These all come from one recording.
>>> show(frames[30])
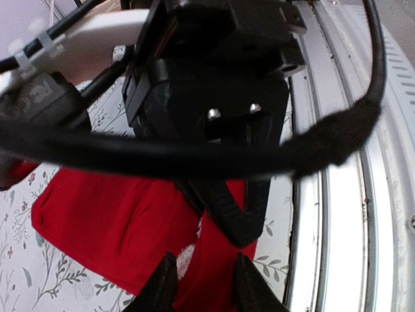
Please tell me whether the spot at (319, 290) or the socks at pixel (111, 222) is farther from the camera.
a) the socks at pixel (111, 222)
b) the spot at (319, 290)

a)

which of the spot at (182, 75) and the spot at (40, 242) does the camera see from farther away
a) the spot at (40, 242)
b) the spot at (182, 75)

a)

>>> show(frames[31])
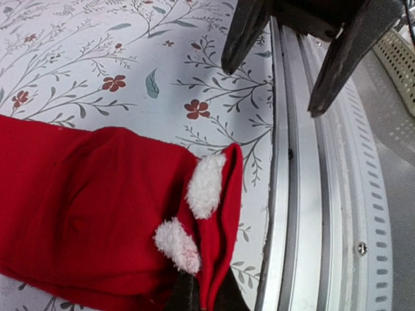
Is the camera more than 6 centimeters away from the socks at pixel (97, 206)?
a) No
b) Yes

b)

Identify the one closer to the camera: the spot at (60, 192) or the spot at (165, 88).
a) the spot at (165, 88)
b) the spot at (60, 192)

b)

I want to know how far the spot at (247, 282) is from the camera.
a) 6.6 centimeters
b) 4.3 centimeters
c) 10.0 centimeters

c)

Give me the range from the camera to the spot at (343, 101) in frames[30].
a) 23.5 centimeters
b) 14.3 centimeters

b)

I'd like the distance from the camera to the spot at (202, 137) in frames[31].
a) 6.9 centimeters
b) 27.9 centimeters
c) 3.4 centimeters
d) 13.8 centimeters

d)

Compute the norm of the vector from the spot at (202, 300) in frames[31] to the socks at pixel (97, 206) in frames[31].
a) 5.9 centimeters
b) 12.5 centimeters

a)

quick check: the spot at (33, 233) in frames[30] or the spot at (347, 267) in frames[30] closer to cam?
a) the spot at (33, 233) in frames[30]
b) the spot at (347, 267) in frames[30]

b)

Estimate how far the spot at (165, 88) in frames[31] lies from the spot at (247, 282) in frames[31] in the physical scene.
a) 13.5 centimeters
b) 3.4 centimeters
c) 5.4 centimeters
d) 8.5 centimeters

a)

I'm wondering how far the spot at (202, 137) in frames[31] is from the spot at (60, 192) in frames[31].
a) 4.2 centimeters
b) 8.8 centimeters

b)

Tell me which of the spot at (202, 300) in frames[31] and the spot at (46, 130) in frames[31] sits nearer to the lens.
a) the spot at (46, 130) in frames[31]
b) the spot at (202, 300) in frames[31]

b)

